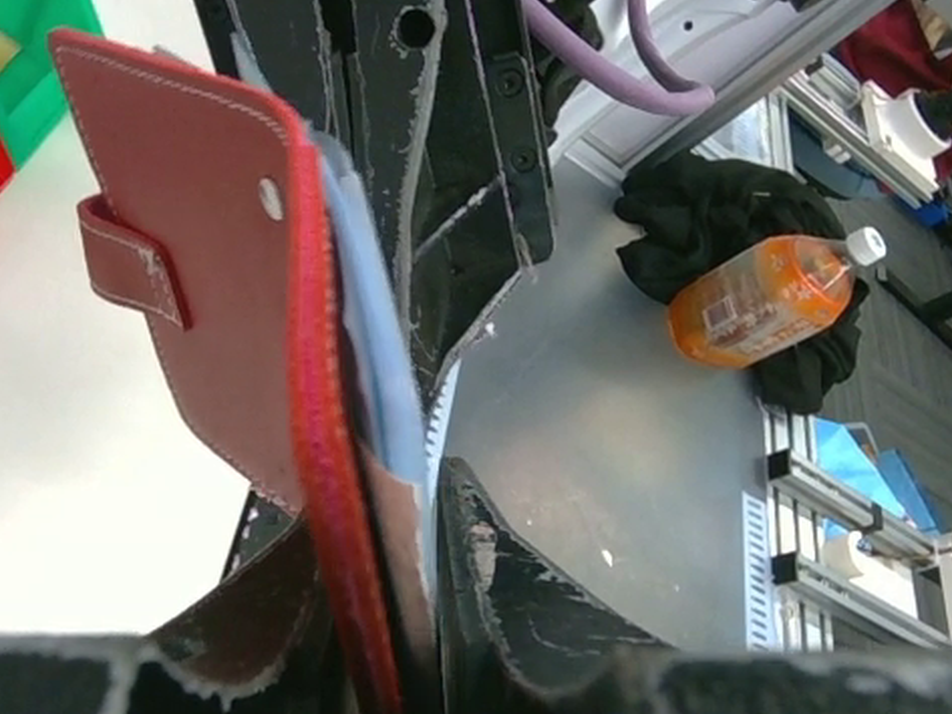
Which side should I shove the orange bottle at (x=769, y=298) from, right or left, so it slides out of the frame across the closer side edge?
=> left
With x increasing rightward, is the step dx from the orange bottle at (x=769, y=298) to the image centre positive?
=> no
